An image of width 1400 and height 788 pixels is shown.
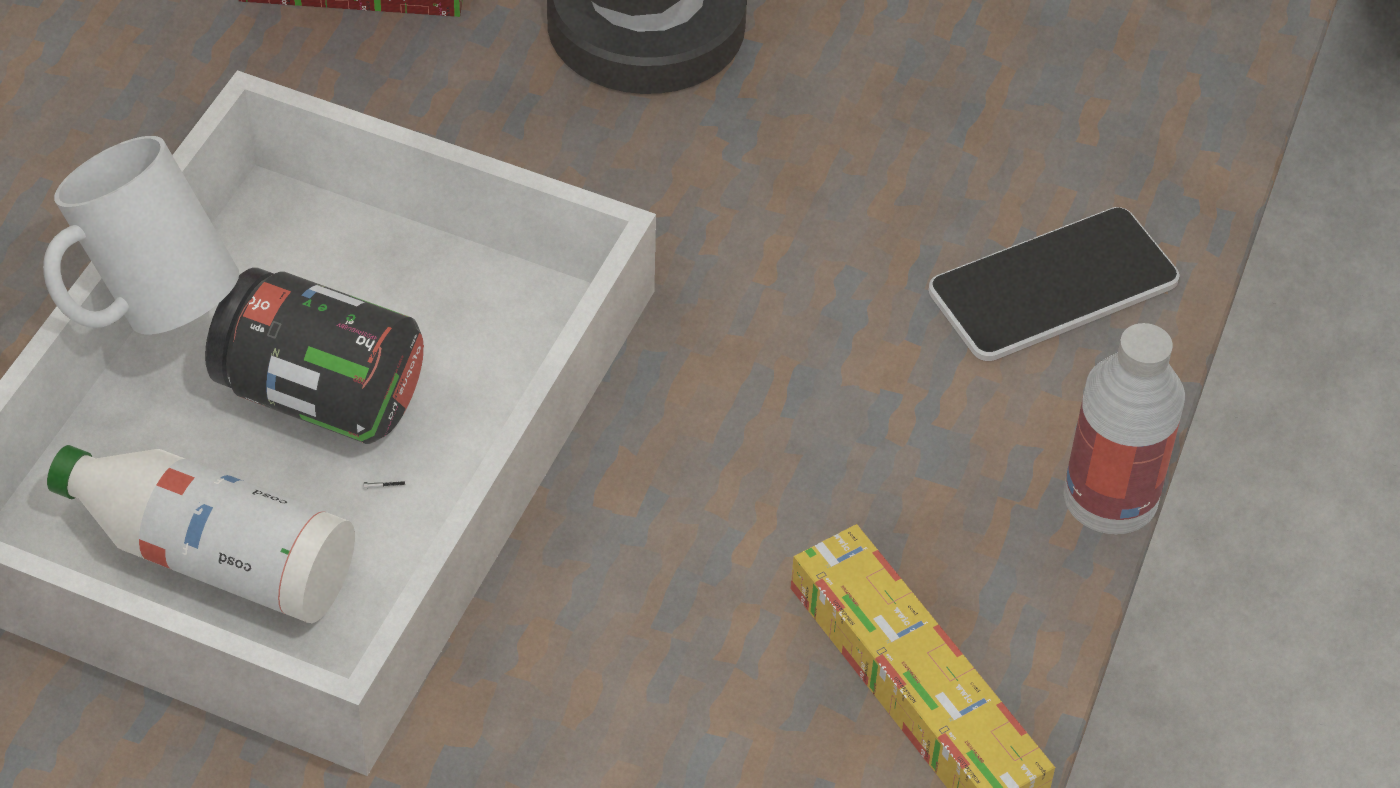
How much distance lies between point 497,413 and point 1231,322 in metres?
1.155

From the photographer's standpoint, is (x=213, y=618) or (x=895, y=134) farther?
(x=895, y=134)

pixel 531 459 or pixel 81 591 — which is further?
pixel 531 459

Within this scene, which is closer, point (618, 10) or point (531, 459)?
point (531, 459)

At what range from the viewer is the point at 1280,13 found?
203.6cm

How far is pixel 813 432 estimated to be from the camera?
1.789 meters

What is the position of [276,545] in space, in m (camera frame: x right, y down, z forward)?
(-0.244, 0.087, 1.646)

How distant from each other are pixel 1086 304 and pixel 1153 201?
0.372 feet

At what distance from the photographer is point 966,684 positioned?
5.359 feet

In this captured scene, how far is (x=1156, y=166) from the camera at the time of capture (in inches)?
76.36

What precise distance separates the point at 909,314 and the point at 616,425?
21.1cm

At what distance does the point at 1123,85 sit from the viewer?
198.7 cm

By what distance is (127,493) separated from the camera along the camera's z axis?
65.66 inches

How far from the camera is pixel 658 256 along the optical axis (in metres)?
1.877

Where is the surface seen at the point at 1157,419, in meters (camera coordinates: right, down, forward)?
(0.267, 0.015, 1.665)

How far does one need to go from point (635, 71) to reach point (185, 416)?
0.399 metres

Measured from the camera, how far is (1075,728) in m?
1.659

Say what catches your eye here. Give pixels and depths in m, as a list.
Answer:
- phone (1053, 283): 1.861 m
- bottle (212, 527): 1.655 m
